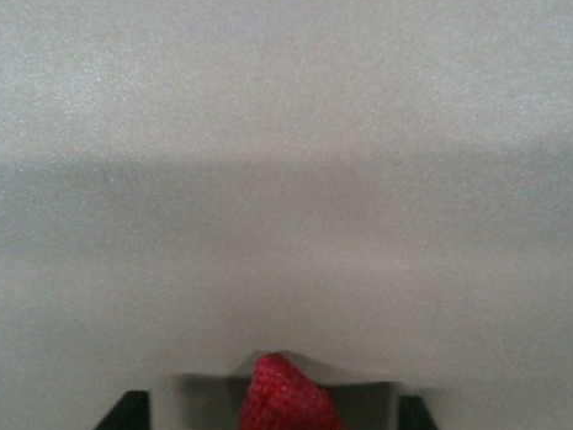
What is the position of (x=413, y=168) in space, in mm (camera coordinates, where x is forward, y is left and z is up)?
(138, -37, 13)

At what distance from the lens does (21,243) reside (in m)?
0.154

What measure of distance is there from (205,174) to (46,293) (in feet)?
0.219

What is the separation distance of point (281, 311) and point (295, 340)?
0.035ft

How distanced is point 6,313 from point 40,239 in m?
0.029

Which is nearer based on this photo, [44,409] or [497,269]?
[497,269]

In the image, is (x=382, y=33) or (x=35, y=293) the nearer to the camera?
(x=382, y=33)

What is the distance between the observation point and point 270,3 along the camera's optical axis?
135 millimetres

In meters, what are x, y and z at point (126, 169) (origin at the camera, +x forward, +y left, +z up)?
(0.147, 0.048, 0.014)

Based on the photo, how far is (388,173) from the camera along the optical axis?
0.139 m

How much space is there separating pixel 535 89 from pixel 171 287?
0.400 feet

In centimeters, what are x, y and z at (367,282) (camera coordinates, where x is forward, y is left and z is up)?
(14.5, -2.5, -2.1)

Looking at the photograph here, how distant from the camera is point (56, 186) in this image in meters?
0.150

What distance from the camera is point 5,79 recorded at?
146mm

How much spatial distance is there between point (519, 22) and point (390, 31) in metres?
0.035

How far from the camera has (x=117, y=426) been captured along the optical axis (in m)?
0.126

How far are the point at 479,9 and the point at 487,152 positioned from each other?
0.038 m

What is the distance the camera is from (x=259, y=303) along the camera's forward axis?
149 millimetres

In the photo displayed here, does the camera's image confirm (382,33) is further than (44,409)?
No

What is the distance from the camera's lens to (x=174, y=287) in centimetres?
15.1

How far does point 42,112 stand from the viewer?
0.481ft
